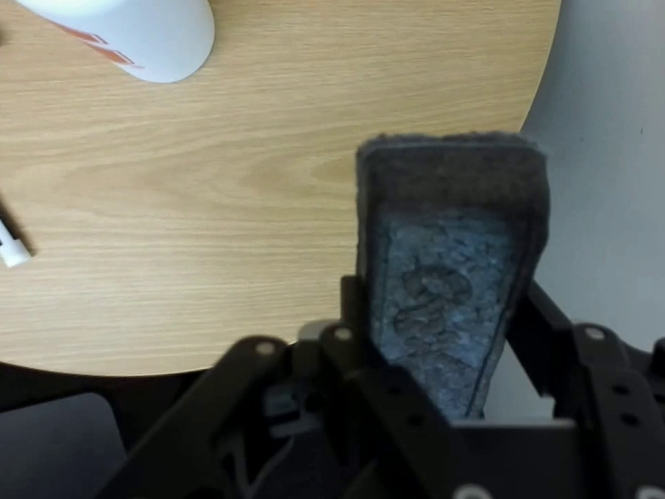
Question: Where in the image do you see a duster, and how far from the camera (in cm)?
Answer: x=448, y=276, 13 cm

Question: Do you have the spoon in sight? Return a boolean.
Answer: false

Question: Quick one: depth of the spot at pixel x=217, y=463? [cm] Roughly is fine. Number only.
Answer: 9

